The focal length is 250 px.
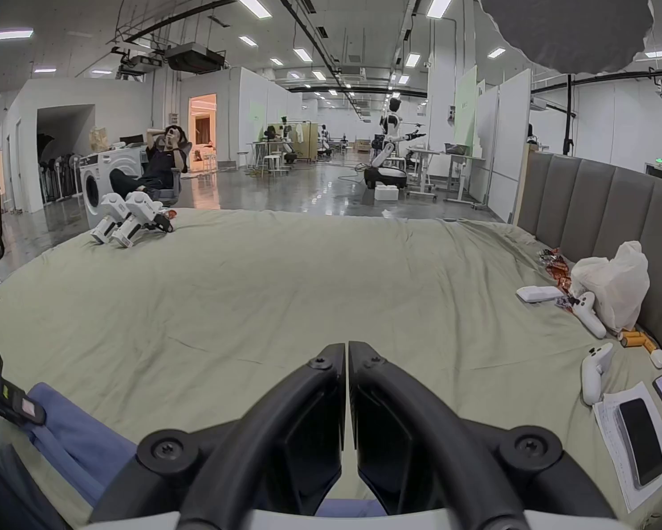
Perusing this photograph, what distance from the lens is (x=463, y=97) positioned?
10.109 feet

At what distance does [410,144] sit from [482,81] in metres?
1.686

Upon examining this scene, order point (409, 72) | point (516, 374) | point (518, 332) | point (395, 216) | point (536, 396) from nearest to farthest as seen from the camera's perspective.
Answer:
point (536, 396), point (516, 374), point (518, 332), point (395, 216), point (409, 72)

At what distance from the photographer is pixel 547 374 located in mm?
285

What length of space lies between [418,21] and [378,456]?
7259 mm

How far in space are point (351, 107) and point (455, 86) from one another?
2859 millimetres

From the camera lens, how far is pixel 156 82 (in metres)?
4.775

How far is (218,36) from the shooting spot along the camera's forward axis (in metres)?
4.540

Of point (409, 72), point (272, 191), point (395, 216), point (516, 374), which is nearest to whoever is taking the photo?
point (516, 374)

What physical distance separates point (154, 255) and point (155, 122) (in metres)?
7.551

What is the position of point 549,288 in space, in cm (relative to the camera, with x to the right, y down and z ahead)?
(53.2, 7.7, 46.9)

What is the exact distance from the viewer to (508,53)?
3.762 metres

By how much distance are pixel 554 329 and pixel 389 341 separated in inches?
13.83

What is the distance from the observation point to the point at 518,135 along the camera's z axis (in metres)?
1.911

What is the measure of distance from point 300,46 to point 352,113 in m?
2.603

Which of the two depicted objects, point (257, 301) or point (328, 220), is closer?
point (257, 301)

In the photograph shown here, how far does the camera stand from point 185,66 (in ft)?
15.179

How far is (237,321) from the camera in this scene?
0.437 metres

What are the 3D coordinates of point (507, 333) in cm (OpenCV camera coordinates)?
(32.2, 13.6, 38.5)

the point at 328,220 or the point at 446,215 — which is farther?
the point at 446,215

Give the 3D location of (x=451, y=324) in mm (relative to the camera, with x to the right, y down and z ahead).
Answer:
(220, 114, 427)

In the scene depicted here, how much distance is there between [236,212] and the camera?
105.6 centimetres

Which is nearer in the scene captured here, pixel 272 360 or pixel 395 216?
pixel 272 360
